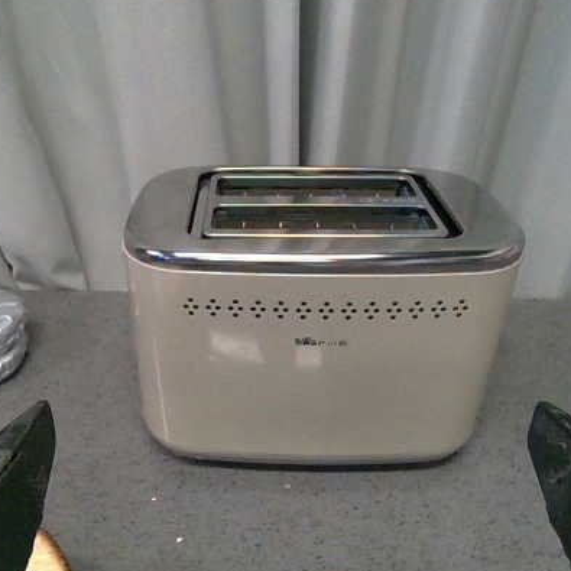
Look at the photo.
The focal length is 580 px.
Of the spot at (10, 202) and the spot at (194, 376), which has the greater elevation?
spot at (10, 202)
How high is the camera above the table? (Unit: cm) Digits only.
33.3
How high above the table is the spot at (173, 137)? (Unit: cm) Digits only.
17.5
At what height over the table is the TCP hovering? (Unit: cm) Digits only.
26.2
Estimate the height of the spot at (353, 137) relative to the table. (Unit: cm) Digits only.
16.2
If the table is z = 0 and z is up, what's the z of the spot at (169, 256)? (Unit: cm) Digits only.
17.7
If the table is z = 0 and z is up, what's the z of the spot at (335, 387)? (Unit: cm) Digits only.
8.8
